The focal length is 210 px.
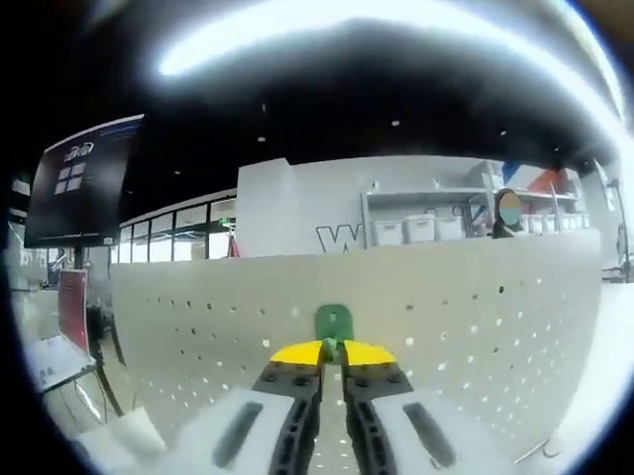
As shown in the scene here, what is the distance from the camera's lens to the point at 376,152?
2724 mm

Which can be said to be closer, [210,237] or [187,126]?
[187,126]

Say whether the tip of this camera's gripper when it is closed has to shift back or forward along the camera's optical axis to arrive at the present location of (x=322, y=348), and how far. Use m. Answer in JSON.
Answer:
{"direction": "back", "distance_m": 0.028}

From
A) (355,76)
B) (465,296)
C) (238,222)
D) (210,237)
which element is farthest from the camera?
(210,237)

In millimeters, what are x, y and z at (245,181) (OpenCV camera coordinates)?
(-1200, -868, 2716)

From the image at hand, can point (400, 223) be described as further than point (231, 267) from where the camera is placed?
Yes

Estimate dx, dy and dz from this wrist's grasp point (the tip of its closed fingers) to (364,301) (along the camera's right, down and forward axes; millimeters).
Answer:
(10, -18, 1)

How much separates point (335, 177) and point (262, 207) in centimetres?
105.4

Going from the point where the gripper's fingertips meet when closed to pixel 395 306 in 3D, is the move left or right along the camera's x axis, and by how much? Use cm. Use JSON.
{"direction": "right", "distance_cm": 3.1}

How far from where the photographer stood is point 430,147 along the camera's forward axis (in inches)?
100.58

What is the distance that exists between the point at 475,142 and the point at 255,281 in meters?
3.422

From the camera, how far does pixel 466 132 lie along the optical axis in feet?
6.972

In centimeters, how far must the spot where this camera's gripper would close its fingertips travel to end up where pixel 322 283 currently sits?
3.4

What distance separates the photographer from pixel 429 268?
0.411 ft

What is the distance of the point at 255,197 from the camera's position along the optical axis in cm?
267.3

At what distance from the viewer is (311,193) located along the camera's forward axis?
272.6cm

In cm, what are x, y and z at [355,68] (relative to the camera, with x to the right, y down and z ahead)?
(23.4, -161.4, 143.5)

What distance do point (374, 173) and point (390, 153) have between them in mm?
454

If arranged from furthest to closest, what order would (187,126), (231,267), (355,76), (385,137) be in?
(385,137) → (187,126) → (355,76) → (231,267)

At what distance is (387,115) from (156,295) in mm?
2563

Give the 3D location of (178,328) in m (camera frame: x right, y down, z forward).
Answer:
(-0.142, 0.080, 0.147)

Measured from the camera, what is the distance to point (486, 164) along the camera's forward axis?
1.953 metres

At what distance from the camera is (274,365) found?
0.075 meters

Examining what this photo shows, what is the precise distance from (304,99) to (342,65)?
561mm

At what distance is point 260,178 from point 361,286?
2912 millimetres

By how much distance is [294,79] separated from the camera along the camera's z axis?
5.057ft
